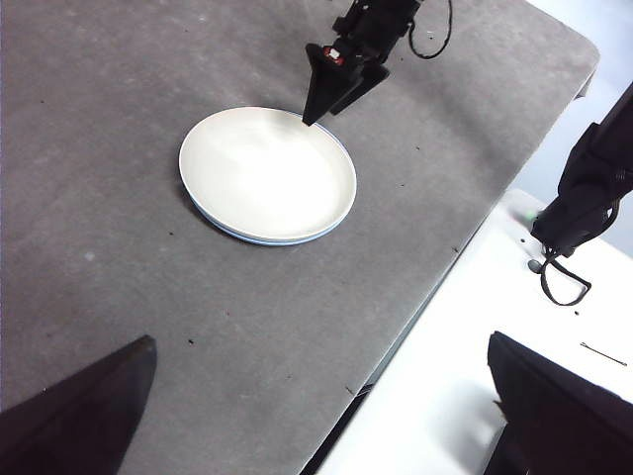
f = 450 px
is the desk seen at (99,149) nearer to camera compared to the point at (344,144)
Yes.

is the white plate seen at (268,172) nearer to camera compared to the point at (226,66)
Yes.

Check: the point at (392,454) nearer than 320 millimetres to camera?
No.

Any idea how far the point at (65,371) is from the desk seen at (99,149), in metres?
0.252 metres.

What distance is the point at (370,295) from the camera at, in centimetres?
48.9 centimetres.

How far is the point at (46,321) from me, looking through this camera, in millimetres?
410 millimetres.

